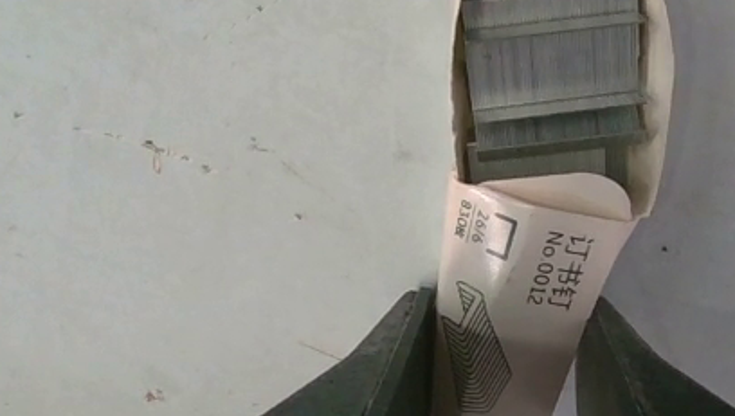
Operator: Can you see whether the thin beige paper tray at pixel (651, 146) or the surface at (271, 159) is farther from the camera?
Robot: The surface at (271, 159)
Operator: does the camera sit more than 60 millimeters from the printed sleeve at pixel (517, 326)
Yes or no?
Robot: Yes
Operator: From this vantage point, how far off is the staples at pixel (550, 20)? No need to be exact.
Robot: 108 millimeters
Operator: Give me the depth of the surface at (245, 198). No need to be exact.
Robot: 147 millimeters
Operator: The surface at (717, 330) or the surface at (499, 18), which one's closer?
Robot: The surface at (499, 18)
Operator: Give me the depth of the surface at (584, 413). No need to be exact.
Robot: 125 millimeters
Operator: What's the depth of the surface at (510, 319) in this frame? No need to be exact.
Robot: 124 millimeters
